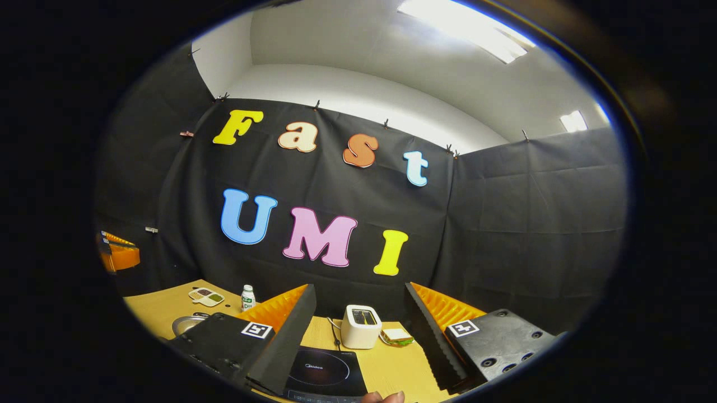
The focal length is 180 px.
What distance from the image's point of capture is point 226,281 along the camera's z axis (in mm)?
750

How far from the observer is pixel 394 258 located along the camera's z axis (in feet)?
3.446

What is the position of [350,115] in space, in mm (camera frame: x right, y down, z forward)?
(-72, -789, 1226)

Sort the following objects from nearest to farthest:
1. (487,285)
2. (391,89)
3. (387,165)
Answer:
1. (487,285)
2. (387,165)
3. (391,89)

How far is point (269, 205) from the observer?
91.4 centimetres

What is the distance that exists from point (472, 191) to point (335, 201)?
98.4 cm

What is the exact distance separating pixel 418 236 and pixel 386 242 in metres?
0.241

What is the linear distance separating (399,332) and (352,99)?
2.049 metres

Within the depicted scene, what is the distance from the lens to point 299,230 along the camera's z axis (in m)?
0.931

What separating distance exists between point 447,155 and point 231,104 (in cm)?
178.2

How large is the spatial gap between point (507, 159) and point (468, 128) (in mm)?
1737

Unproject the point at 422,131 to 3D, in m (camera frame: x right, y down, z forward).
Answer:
(0.603, -0.815, 1.524)

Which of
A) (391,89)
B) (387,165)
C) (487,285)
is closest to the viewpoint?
(487,285)

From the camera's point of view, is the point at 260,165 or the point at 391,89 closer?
the point at 260,165

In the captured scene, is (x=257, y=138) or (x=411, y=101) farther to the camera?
(x=411, y=101)

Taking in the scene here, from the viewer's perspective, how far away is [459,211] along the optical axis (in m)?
1.176

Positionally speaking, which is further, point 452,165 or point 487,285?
point 452,165

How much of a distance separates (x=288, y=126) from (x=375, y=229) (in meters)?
0.944

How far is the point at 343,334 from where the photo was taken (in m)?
0.540

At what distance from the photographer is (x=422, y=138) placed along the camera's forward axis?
4.464ft

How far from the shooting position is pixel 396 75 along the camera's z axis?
1.904 m

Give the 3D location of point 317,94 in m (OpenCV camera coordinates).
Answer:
(-0.398, -1.173, 1.335)

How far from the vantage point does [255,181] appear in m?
0.907
